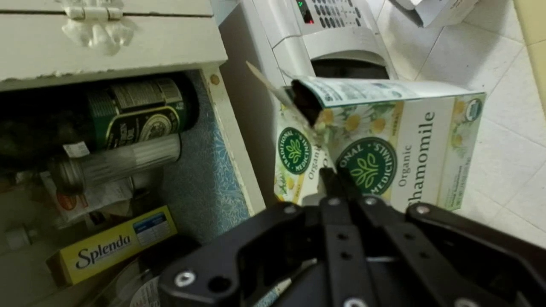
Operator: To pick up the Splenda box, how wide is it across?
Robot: Around 1.9 in across.
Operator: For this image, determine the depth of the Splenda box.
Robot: Somewhere near 17.1 in.
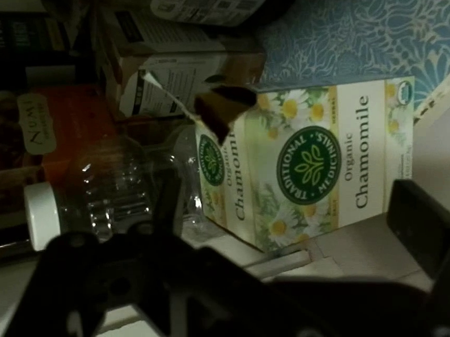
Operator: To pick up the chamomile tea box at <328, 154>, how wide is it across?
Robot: Around 3.1 in across.
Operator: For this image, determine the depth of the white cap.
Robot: Somewhere near 8.6 in.
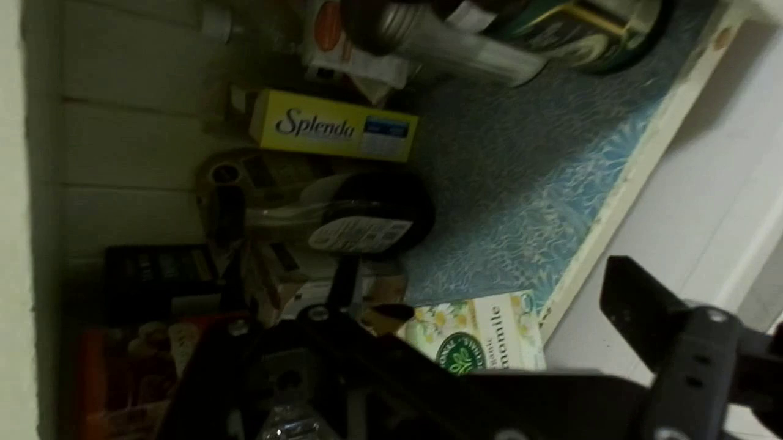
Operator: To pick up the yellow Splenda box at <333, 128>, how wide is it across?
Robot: Around 1.8 in across.
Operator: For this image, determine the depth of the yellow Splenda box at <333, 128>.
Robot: Somewhere near 15.1 in.
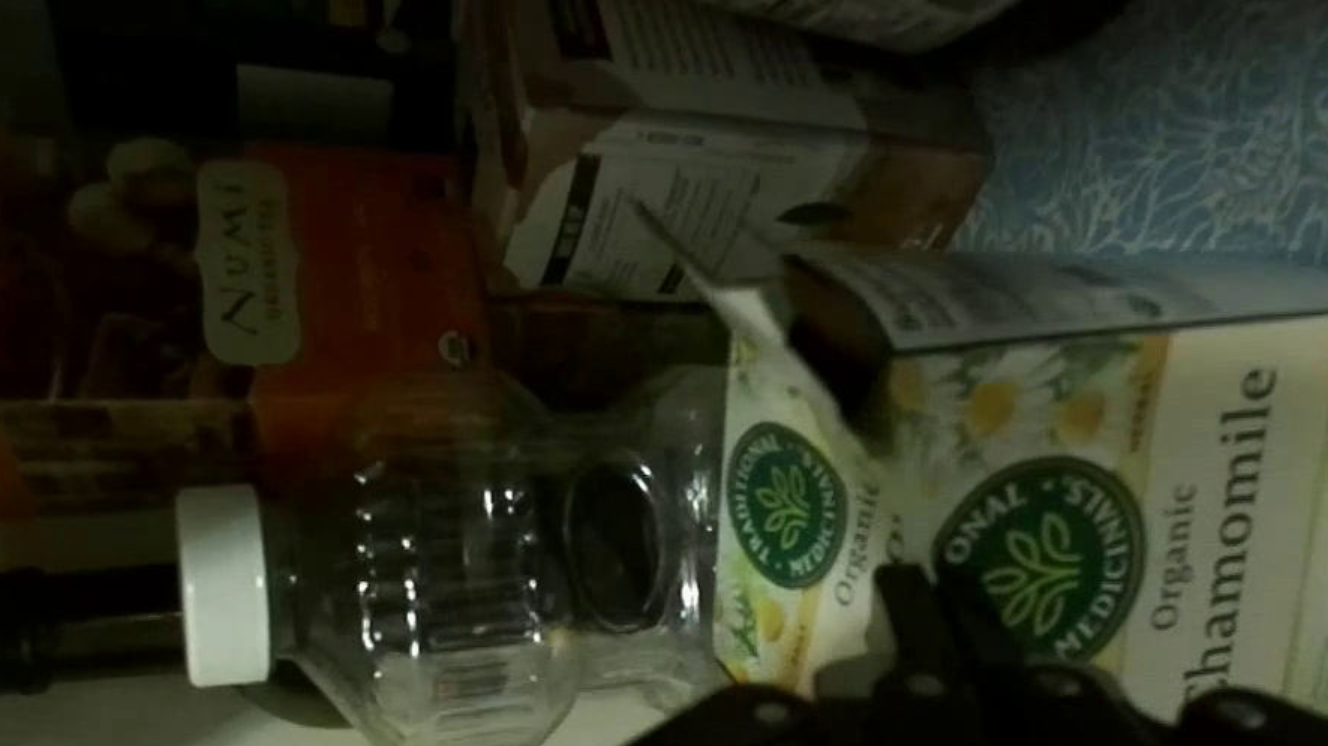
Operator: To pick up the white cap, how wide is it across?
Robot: Around 0.6 in across.
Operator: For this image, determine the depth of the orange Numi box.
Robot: Somewhere near 11.1 in.
